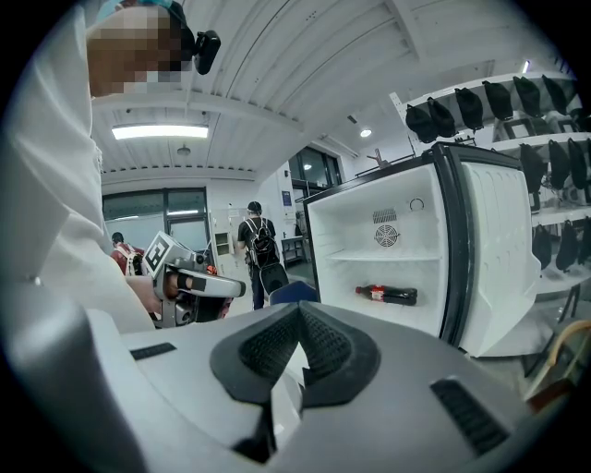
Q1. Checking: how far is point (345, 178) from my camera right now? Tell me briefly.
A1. Point (345, 178) appears at a camera distance of 5.50 m.

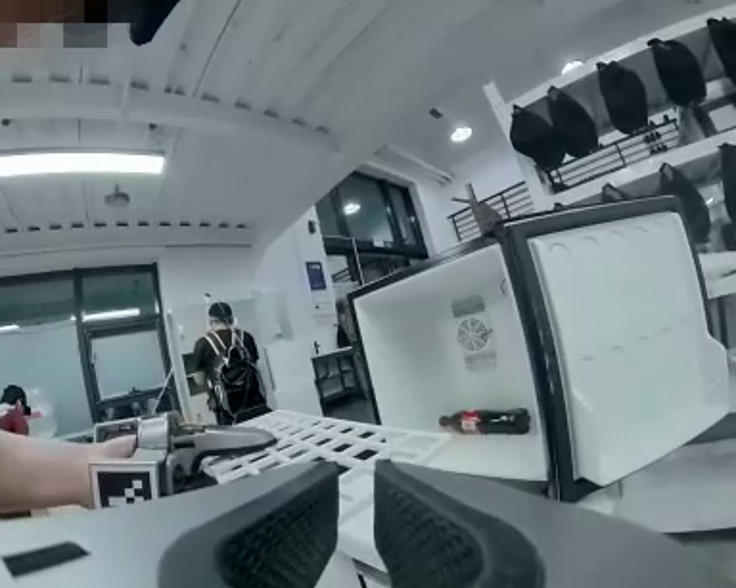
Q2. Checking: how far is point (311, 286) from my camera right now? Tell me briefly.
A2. Point (311, 286) appears at a camera distance of 4.08 m.

